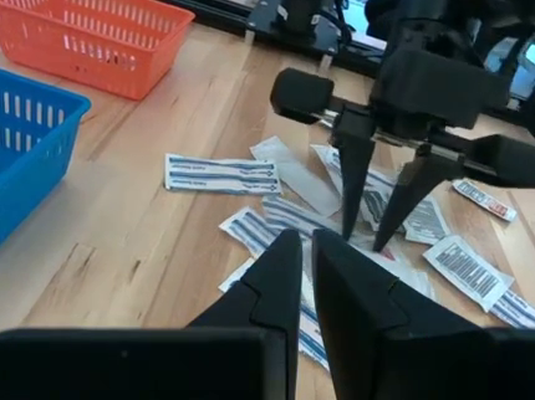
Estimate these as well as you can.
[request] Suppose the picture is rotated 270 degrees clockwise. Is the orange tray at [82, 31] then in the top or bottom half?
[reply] Bottom
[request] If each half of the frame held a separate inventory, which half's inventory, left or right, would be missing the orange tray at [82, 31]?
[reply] Right
